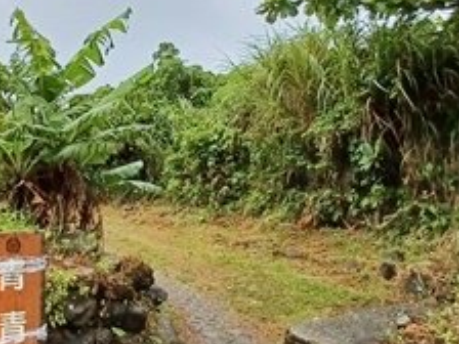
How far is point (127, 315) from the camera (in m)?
3.236
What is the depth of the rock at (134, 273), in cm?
338.3
